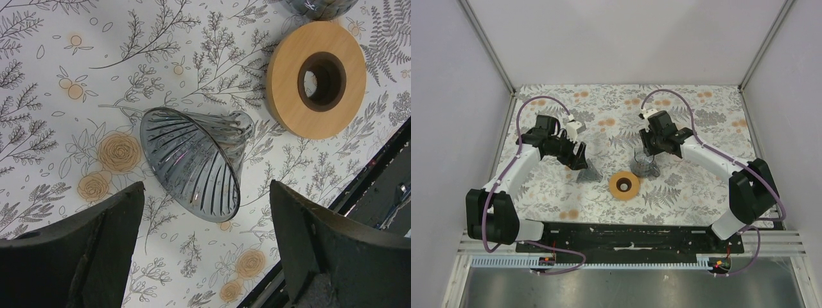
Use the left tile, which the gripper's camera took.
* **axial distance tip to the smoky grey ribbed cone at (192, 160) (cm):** 8
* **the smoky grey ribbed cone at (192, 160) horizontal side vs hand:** left
